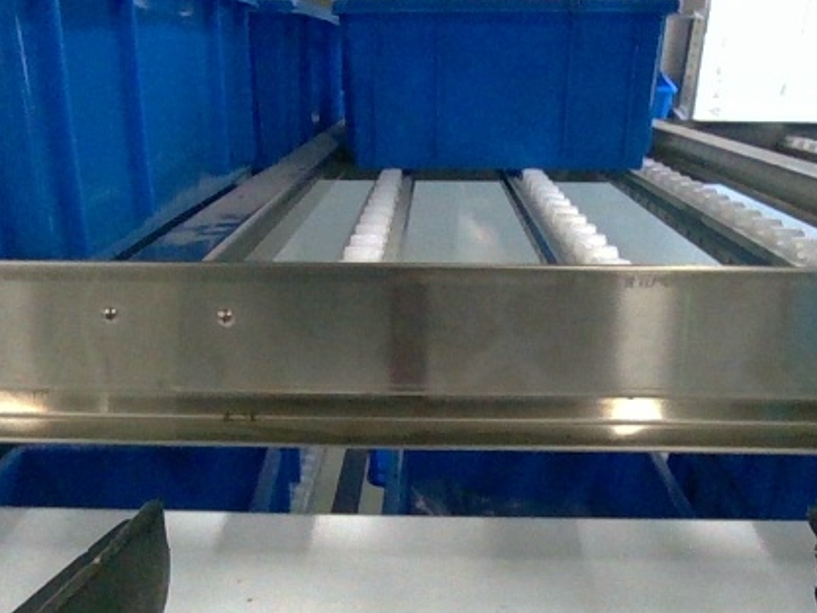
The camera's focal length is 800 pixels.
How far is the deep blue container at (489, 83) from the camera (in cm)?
83.4
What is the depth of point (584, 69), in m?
0.815
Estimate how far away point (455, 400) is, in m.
0.395
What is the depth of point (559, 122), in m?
0.843
